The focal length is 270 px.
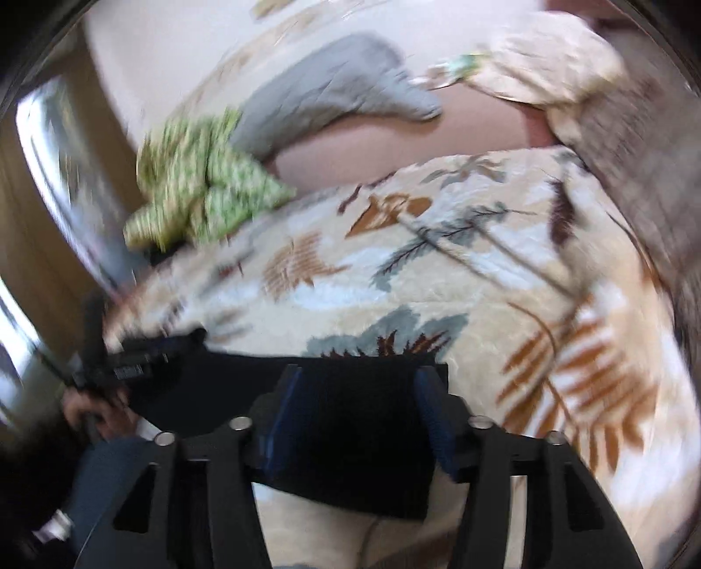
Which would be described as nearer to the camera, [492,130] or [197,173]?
[492,130]

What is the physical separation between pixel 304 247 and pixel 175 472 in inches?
15.56

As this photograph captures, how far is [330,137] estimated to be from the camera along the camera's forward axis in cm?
56.2

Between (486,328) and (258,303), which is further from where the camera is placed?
(258,303)

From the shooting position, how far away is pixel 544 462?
5.4 cm

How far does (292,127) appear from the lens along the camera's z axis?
0.544m

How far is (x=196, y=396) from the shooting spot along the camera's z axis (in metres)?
0.231

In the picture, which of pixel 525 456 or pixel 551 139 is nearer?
pixel 525 456

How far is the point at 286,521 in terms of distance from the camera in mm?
138

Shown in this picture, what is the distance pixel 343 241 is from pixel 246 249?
0.795 ft

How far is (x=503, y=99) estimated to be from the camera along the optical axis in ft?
1.248

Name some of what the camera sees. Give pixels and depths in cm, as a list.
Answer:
- pants (359,420): 17.5 cm

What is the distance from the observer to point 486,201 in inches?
12.11

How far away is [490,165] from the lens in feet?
1.276

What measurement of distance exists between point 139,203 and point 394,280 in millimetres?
1449

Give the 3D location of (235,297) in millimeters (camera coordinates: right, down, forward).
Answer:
(-183, -6, 379)

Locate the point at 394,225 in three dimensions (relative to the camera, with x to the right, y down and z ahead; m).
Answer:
(0.052, -0.106, 0.365)

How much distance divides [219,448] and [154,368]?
0.329 metres
